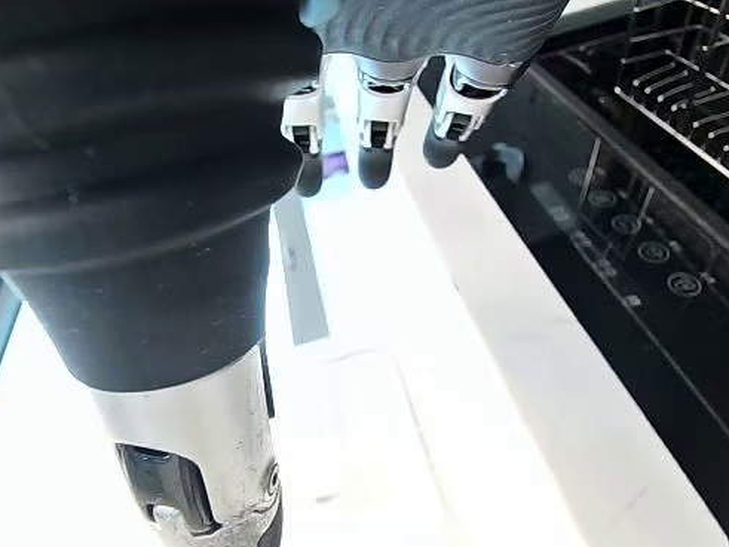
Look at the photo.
Need the farther of the surface at (236, 390) and the surface at (331, 48) from the camera.

surface at (331, 48)

What's the length of the vector from the surface at (86, 150) to the surface at (64, 214)? (in millimetres) Digits only.

8

Distance from the surface at (184, 299) to the surface at (425, 28)? (in millimetres) Digits only.

76

What is the depth value of the surface at (184, 299)? (in millimetres) Digits only.

62

Kindly provide the distance between the surface at (331, 48) and the surface at (236, 390). (in millimetres) Digits only.

76

please estimate depth for the surface at (64, 214)
(in millimetres) Digits only.

52

